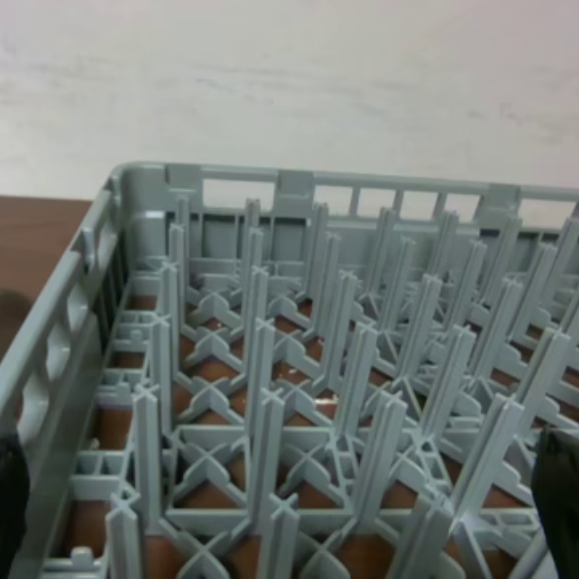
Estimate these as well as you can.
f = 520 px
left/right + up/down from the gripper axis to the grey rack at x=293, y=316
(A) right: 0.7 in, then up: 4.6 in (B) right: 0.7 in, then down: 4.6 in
B
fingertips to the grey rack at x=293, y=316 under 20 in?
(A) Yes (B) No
A
